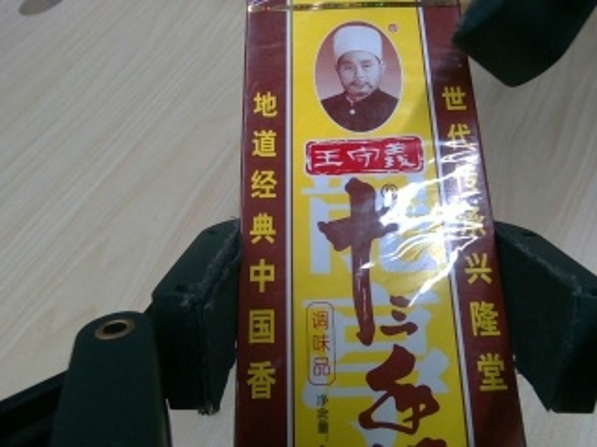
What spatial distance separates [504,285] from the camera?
7.7cm

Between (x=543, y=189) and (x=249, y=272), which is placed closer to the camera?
(x=249, y=272)

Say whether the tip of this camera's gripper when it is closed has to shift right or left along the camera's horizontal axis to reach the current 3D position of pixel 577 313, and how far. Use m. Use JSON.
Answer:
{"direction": "right", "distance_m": 0.025}

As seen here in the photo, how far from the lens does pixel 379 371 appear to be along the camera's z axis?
73 millimetres

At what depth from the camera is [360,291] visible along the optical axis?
0.253 ft

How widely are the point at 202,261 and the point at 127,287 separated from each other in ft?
0.48

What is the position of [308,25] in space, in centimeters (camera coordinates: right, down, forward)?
(0.3, -4.7, 9.6)

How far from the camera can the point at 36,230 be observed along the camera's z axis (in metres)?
0.24

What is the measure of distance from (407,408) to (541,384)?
0.080 feet

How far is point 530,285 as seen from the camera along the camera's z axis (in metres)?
0.07

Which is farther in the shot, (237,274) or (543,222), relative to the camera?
(543,222)

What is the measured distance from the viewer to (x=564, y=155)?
0.585 ft

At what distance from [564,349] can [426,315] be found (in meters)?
0.02

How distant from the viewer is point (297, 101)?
0.09 m

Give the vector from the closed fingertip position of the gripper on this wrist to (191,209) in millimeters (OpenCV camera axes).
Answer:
(-75, -15, 107)

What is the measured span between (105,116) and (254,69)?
0.728 feet

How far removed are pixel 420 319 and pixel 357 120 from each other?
44mm

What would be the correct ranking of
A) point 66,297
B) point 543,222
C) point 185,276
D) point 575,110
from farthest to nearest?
point 66,297, point 575,110, point 543,222, point 185,276

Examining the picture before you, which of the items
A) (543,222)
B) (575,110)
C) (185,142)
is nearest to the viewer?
(543,222)

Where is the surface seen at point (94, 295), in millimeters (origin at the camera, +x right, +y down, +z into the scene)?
(-100, 35, 207)

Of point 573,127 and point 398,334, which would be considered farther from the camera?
point 573,127

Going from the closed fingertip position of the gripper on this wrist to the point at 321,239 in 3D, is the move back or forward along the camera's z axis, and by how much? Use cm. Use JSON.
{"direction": "back", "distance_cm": 3.1}

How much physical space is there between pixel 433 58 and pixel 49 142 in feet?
0.89

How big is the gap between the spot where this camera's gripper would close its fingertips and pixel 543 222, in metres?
0.10

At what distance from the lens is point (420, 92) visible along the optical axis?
0.09 m

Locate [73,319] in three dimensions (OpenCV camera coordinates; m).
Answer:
(-0.108, 0.046, 0.203)

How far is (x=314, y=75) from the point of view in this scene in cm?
9.2
